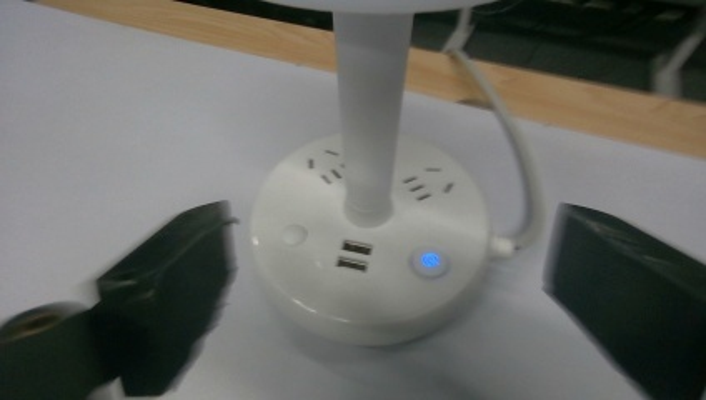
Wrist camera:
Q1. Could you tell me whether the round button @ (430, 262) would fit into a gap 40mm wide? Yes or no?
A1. Yes.

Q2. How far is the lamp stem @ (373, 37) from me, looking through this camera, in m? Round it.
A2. 0.10m.

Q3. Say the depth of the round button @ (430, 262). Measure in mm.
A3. 157mm.

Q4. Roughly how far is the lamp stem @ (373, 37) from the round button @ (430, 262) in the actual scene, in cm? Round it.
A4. 10cm.

